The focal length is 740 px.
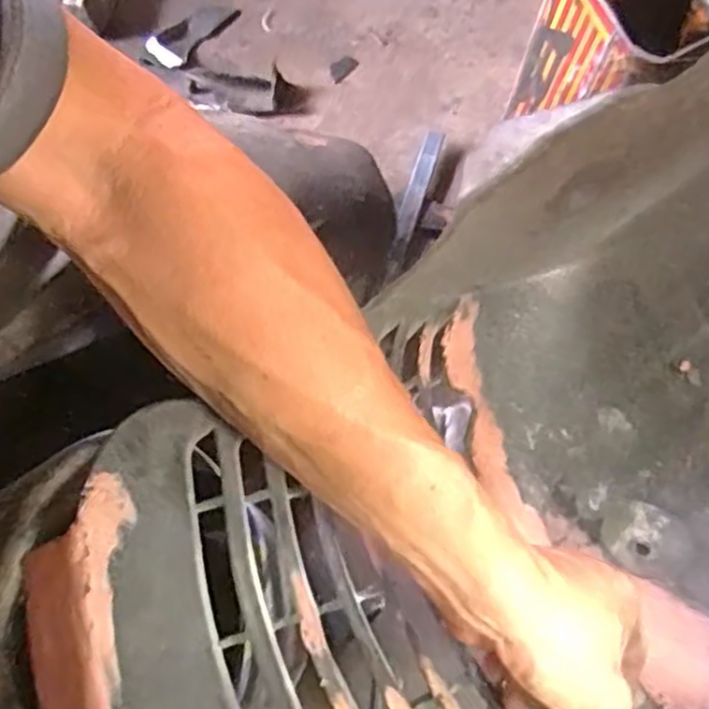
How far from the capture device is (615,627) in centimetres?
33.2

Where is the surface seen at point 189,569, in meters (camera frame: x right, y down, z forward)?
(-0.069, 0.088, 0.317)

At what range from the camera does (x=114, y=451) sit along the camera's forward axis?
0.30 meters

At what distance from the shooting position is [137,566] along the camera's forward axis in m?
0.30

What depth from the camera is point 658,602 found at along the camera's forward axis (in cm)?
46.5

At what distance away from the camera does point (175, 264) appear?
10.33 inches

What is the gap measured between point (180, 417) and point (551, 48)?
352 millimetres

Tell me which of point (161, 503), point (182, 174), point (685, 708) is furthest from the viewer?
point (685, 708)

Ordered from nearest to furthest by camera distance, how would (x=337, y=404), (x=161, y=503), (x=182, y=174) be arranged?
(x=182, y=174)
(x=337, y=404)
(x=161, y=503)

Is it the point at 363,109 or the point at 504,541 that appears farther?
the point at 363,109

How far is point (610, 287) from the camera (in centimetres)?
60.6

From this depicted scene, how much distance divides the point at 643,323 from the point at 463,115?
0.804 ft

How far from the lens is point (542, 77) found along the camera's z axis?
1.670ft

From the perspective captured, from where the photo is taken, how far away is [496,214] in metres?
0.41

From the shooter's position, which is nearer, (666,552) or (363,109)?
(666,552)

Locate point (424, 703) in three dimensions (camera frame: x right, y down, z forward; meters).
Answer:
(0.034, 0.169, 0.377)

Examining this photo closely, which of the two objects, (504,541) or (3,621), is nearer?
(504,541)

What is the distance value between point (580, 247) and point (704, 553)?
226 mm

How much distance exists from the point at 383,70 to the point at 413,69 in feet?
0.10

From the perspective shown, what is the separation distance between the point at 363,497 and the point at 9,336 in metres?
0.27

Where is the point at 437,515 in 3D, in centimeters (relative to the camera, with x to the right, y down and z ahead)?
(3.2, 6.2, 29.6)

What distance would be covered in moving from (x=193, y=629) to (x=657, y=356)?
437 mm

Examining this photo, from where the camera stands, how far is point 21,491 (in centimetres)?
39.6
